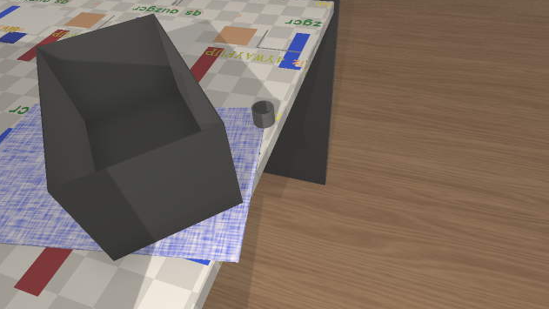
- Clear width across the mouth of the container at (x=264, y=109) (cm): 3.0
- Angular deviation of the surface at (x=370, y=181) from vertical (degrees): 90
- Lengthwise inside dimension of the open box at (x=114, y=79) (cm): 27.3
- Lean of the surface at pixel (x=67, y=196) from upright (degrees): 0
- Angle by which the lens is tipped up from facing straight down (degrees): 43
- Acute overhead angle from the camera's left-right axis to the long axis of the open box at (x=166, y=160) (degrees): 63
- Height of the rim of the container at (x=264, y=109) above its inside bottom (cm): 2.0
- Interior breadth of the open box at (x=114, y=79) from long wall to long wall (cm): 15.9
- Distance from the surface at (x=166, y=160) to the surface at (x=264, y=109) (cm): 23.5
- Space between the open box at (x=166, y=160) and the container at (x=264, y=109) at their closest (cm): 7.4
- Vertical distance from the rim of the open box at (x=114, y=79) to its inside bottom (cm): 13.1
